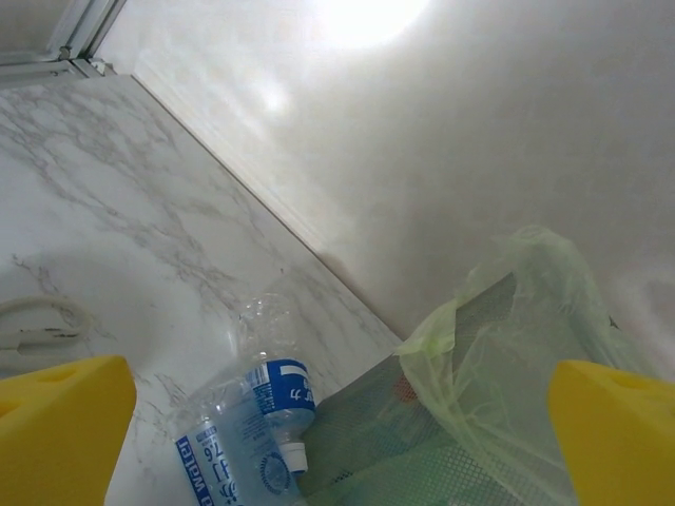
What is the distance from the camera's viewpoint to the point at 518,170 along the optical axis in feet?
1.762

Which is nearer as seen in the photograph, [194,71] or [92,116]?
[92,116]

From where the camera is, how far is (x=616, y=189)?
1.725ft

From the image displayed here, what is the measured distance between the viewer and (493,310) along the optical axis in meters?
0.281

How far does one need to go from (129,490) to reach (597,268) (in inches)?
24.13

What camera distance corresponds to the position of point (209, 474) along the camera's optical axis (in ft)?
0.919

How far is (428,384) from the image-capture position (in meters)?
0.285

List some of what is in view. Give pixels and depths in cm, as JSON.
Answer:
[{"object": "blue label", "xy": [253, 416], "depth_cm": 31.2}]

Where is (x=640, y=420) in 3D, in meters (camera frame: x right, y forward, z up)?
(0.050, 0.067, -0.028)

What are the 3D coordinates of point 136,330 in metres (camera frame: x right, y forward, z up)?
(-0.168, 0.346, -0.067)

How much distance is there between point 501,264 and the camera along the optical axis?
0.291 m

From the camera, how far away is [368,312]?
2.172 ft

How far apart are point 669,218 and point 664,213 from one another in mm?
11

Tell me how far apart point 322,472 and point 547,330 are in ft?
0.720

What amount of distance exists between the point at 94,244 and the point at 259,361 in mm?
184

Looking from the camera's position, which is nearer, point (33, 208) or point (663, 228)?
point (33, 208)

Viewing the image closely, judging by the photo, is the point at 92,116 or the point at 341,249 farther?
the point at 341,249

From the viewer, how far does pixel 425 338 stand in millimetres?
315
